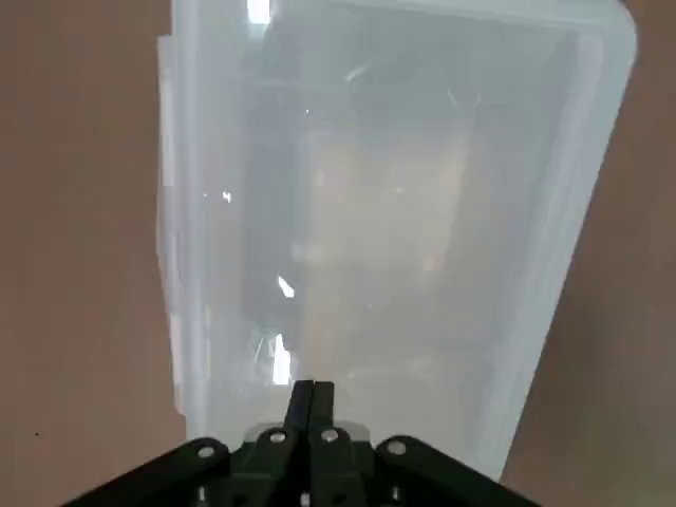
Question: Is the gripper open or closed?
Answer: The gripper looks closed, with its two black fingers together.

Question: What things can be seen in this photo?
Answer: A clear, cloudy plastic container or lid, a plain brown surface and a black gripper are in view.

Question: What's the range from the camera to point x=555, y=162 (inches)?
Answer: 10.2

Question: Tell me the distance from the camera to the point seen at x=391, y=202. Give it in inches.
Answer: 10.1

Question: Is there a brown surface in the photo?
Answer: Yes, there is.

Question: What's the camera depth reading for point x=42, y=129 (inches)?
Answer: 10.1

